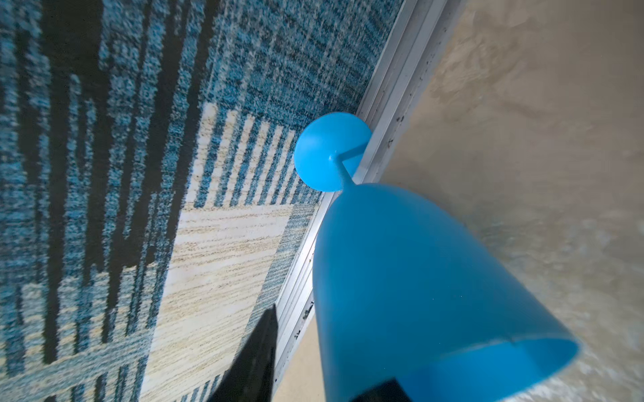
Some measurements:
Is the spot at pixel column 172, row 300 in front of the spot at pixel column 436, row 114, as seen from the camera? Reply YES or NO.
NO
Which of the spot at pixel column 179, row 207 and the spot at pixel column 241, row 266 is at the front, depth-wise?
the spot at pixel column 179, row 207
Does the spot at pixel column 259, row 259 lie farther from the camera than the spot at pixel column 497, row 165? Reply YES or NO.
YES
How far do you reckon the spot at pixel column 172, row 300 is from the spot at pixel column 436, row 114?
about 23.8 centimeters
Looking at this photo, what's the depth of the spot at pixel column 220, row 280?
about 21.7 centimeters
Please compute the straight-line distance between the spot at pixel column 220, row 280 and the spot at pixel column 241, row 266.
about 2.3 centimeters
